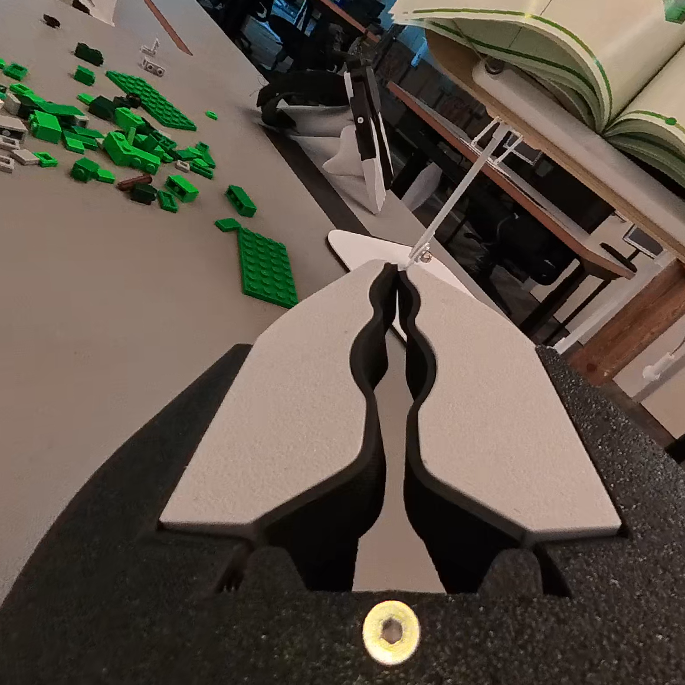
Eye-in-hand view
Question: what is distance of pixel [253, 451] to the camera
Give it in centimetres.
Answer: 7.7 centimetres.

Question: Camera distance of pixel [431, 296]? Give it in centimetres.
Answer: 10.7 centimetres.

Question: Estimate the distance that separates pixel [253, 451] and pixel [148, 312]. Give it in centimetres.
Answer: 15.2 centimetres.

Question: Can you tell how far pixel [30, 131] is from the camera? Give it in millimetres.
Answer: 258 millimetres.

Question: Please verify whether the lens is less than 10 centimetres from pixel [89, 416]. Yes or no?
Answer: No.

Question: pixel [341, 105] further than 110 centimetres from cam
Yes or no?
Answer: No.

